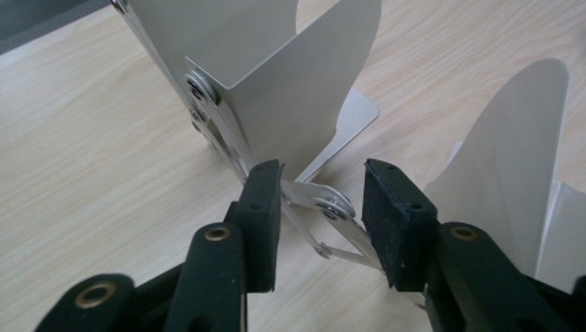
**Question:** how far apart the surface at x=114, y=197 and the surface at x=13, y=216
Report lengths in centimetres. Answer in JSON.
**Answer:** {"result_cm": 8.2}

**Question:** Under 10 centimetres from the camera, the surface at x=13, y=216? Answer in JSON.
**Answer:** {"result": false}

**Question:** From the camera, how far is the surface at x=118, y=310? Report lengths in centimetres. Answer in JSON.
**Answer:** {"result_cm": 5.3}

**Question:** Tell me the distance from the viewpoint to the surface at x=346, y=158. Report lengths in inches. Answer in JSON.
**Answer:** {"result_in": 10.2}

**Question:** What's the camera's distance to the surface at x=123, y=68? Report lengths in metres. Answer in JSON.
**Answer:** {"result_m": 0.307}

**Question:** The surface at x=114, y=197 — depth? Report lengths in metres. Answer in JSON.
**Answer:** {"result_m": 0.250}

